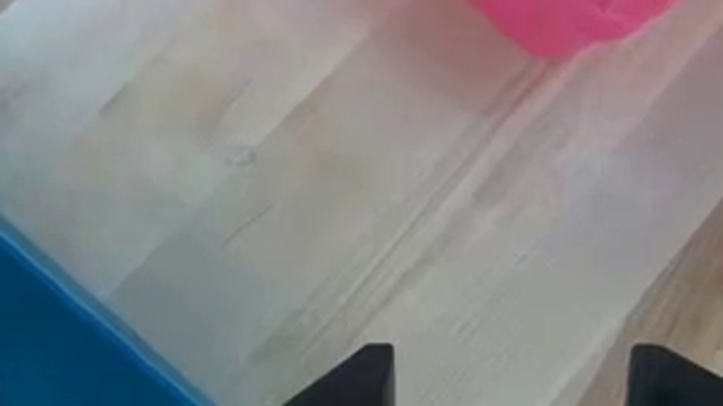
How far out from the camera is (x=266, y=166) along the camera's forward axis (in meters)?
0.27

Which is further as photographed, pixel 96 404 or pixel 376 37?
pixel 376 37

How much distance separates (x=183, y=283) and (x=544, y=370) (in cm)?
12.5

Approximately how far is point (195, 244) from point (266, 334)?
37 mm

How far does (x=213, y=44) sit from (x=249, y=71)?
15mm

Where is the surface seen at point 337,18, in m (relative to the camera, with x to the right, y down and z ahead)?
(-0.007, -0.064, 0.279)

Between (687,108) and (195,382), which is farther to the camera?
(687,108)

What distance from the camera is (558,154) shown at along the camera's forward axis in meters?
0.28

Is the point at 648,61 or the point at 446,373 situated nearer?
the point at 446,373

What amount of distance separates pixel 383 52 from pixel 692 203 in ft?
0.41

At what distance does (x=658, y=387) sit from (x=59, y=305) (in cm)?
21.3

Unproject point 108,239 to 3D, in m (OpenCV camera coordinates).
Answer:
(-0.080, 0.012, 0.263)

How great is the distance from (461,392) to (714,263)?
106mm

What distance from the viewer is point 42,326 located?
25.6 centimetres

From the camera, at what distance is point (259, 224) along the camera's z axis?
26.7cm

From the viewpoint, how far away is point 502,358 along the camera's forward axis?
10.49 inches

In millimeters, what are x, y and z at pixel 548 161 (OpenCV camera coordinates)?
(67, -15, 278)

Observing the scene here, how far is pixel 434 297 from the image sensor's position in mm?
268

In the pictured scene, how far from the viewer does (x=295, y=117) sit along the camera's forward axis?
27.3 centimetres

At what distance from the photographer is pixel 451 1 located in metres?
0.28

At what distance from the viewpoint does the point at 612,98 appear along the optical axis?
0.929 feet
